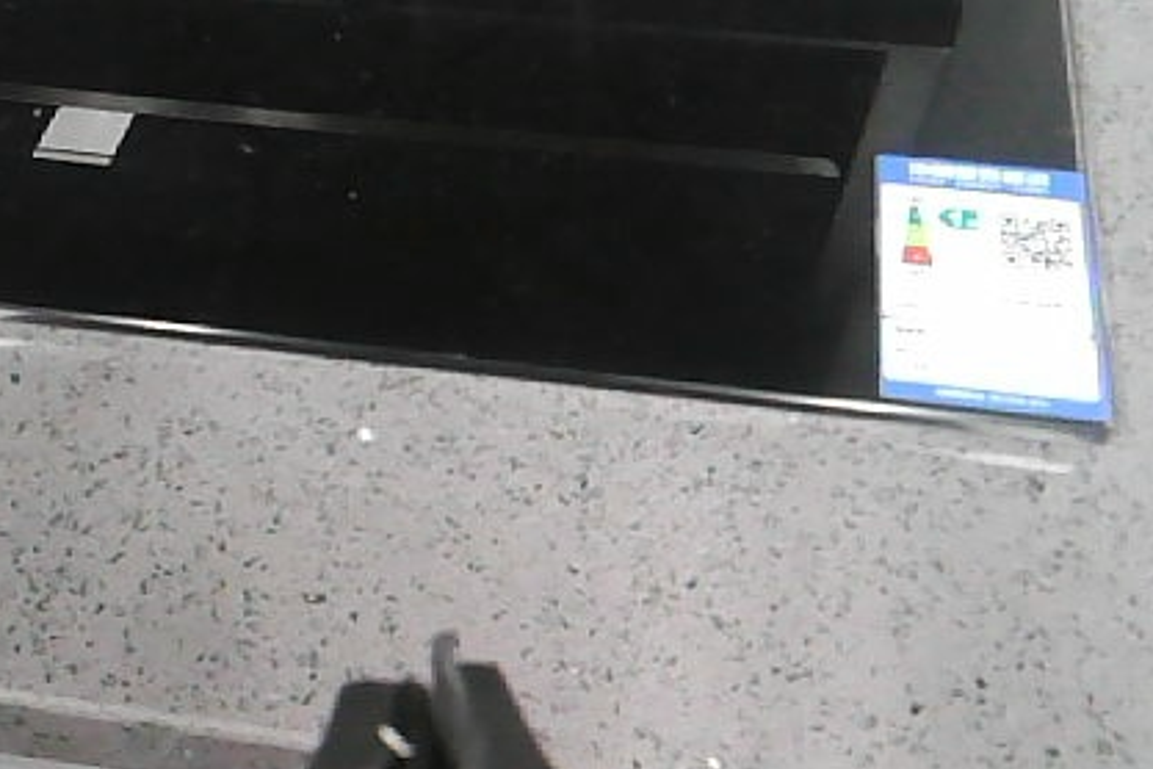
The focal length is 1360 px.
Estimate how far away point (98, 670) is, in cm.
26.4
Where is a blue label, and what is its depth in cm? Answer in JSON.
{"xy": [994, 289], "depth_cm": 29.4}
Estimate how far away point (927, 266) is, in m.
0.298
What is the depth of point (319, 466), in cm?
28.6
